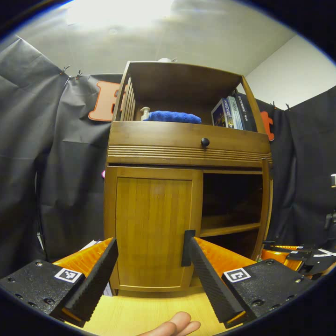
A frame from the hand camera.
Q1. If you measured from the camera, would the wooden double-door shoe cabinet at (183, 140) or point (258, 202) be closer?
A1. The wooden double-door shoe cabinet at (183, 140)

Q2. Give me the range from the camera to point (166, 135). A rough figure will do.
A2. 412mm

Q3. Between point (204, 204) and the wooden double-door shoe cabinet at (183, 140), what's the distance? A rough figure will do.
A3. 475mm

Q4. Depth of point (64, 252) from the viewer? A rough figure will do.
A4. 521mm

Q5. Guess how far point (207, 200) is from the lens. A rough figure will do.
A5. 746mm

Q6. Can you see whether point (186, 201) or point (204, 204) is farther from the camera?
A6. Point (204, 204)

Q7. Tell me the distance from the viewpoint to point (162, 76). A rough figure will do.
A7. 609mm

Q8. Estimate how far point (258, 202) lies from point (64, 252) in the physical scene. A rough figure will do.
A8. 944mm

